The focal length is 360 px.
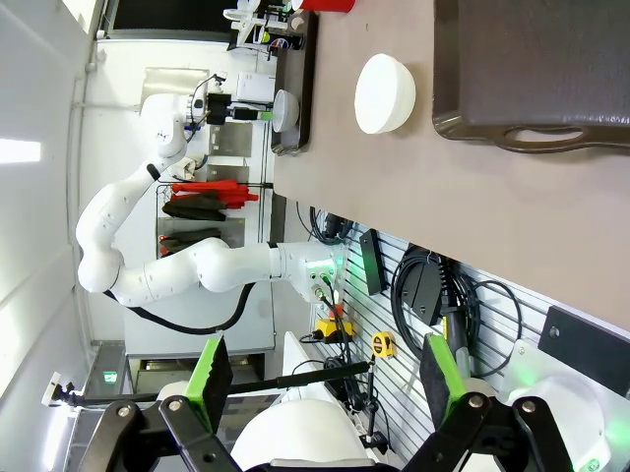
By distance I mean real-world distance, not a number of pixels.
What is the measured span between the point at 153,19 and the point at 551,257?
15.818 ft

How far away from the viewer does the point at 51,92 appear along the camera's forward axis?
2.618m

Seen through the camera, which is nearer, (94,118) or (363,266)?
(363,266)

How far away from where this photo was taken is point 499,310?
0.488 metres

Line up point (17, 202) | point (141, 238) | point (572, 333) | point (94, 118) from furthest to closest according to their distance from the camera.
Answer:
point (141, 238)
point (94, 118)
point (17, 202)
point (572, 333)

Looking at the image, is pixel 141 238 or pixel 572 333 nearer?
pixel 572 333

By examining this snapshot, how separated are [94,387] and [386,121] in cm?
513.0

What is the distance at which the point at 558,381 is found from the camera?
35.1 centimetres

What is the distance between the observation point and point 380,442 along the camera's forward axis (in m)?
0.731

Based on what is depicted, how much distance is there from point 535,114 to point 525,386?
361mm

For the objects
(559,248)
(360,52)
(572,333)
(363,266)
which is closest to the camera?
(559,248)

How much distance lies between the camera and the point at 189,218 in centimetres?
430.8

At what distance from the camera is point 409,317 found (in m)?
0.702

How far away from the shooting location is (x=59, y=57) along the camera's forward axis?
2.554 meters

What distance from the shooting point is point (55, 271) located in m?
3.280

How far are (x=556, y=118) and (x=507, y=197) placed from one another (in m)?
0.095

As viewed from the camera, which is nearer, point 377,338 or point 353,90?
point 353,90

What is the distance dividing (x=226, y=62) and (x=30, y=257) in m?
3.154

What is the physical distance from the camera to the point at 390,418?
2.469ft

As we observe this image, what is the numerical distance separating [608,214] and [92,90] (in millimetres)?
4866

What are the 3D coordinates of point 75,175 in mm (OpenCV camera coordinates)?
(-2934, -832, 3597)

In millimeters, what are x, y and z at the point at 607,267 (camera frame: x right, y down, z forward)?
(230, 19, 212)

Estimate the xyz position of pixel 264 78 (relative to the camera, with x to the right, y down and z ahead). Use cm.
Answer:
(-61.7, -197.9, 391.6)
